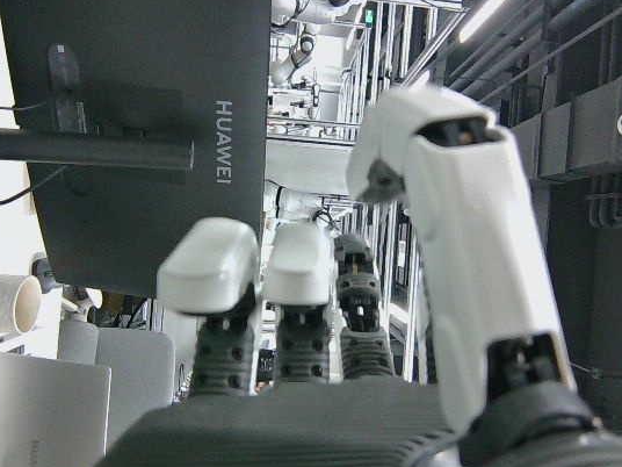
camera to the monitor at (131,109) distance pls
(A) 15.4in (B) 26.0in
B

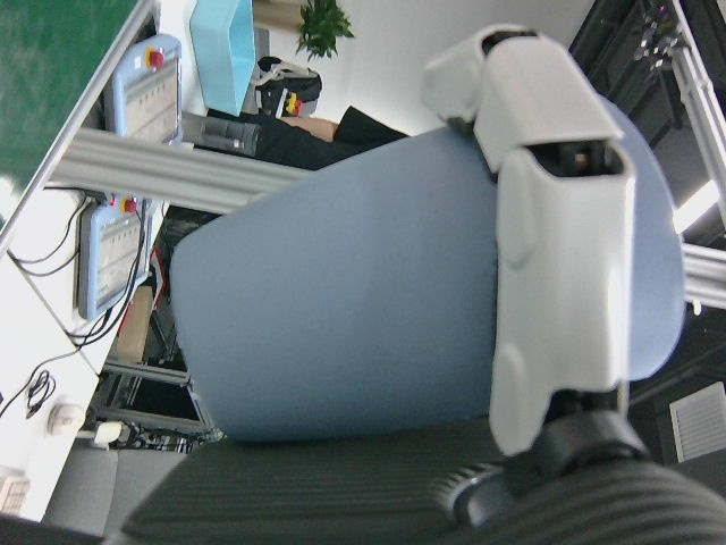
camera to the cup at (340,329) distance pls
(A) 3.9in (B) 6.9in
A

